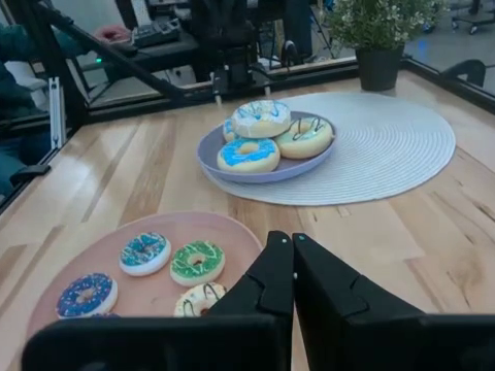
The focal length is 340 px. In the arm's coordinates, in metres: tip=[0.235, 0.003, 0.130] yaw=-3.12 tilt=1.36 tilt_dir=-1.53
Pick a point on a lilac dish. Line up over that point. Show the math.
Lilac dish: at (290, 165)
Where the gripper would land: below the image
Offset right in the image ≈ 0.016 m
Offset up in the image ≈ 0.305 m
Image right, in the arm's axes = (cos(yaw), sin(yaw)) = (cos(-3.12), sin(-3.12)) = (-1.000, -0.022)
Image up, in the arm's axes = (-sin(yaw), cos(yaw)) = (0.022, -1.000)
Move = offset right × image right + offset up × image up = 0.016 × (-1.000, -0.022) + 0.305 × (0.022, -1.000) = (-0.009, -0.305) m
New position = tip + move = (0.235, 0.003) + (-0.009, -0.305) = (0.226, -0.302) m
Distance to move = √((-0.009)² + (-0.305)²) = 0.305 m
Lined up already (within 0.02 m)? 0.305 ≥ 0.02, so no
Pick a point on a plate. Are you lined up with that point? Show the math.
Plate: at (241, 235)
Where the gripper would land: below the image
Offset right in the image ≈ -0.041 m
Offset up in the image ≈ 0.161 m
Image right, in the arm's axes = (cos(yaw), sin(yaw)) = (cos(-3.12), sin(-3.12)) = (-1.000, -0.022)
Image up, in the arm's axes = (-sin(yaw), cos(yaw)) = (0.022, -1.000)
Move = offset right × image right + offset up × image up = -0.041 × (-1.000, -0.022) + 0.161 × (0.022, -1.000) = (0.045, -0.160) m
New position = tip + move = (0.235, 0.003) + (0.045, -0.160) = (0.280, -0.157) m
Distance to move = √(0.045² + (-0.160)²) = 0.166 m
Lined up (within 0.02 m)? 0.166 ≥ 0.02, so no
